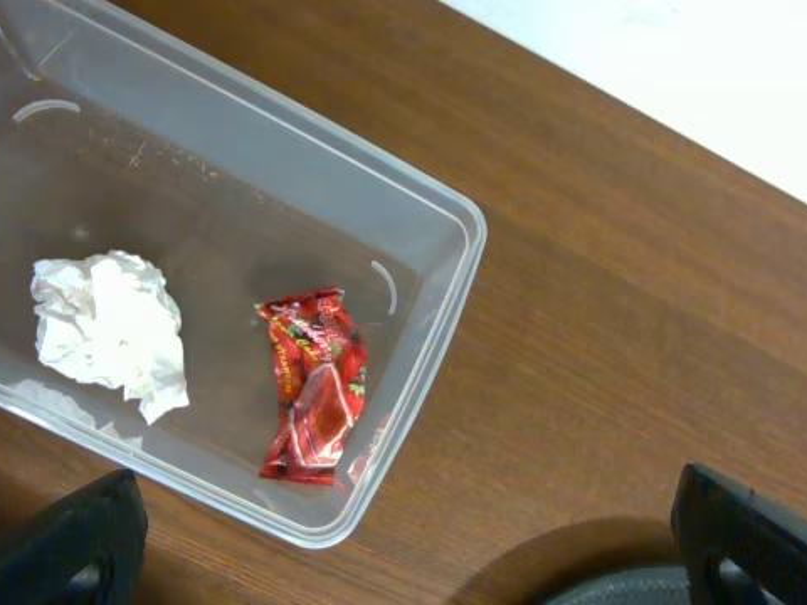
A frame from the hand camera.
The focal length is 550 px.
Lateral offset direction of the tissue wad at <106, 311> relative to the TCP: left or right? left
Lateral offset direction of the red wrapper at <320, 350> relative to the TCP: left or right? left
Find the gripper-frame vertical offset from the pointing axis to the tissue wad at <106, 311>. down 0.056 m
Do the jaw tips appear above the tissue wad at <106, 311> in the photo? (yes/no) no
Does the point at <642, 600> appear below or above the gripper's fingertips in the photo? below
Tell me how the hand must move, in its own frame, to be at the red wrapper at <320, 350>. left 0.055 m, down 0.093 m, forward 0.205 m
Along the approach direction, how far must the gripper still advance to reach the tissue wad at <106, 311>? ~0.181 m
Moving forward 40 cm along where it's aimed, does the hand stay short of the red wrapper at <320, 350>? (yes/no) no
